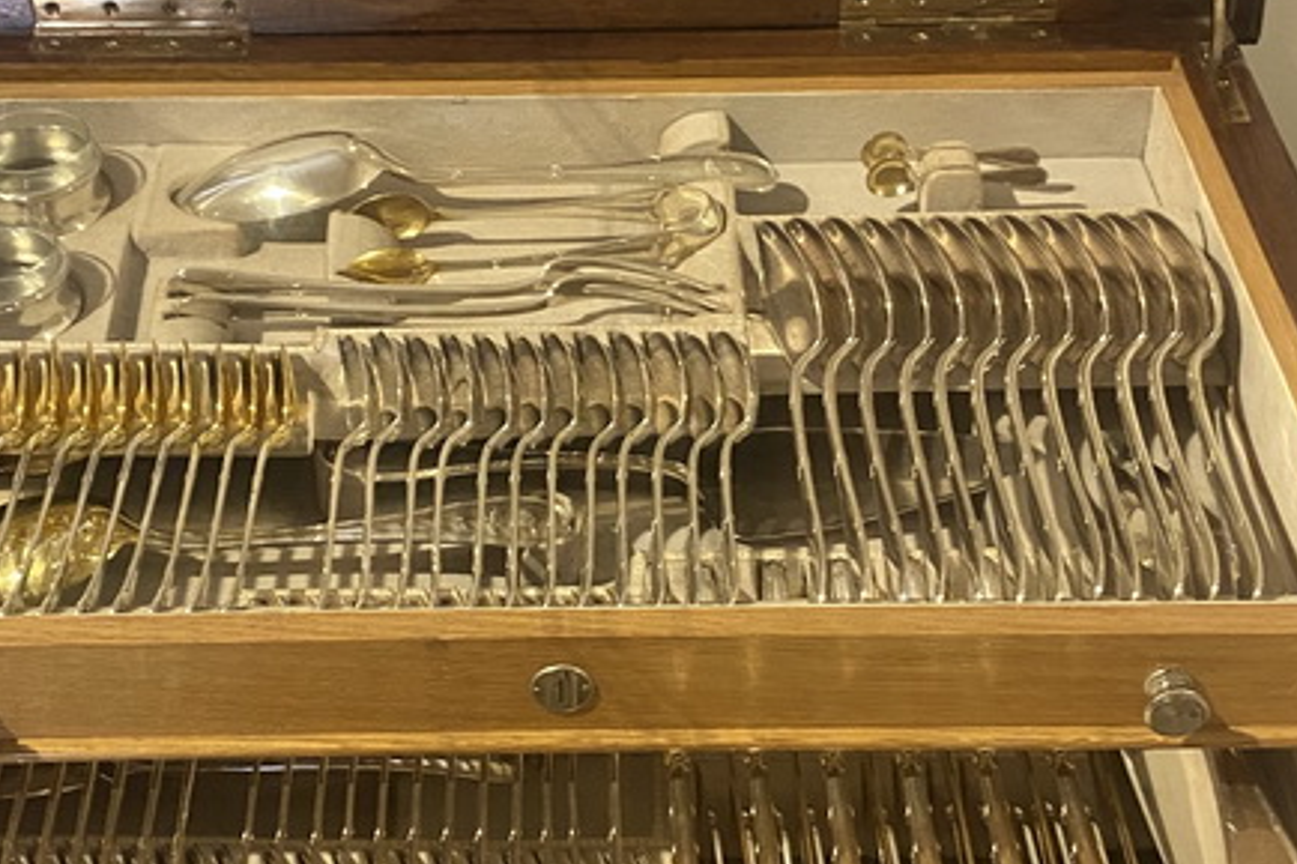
### what depth is the wooden cutlery chest at (545, 348) at
Around 105.4 cm.

### What's the physical length of the silver spoon at (416, 198)?
close to 21.4 cm

### What distance separates the silver spoon at (416, 198) from the camera?
114.2 cm.

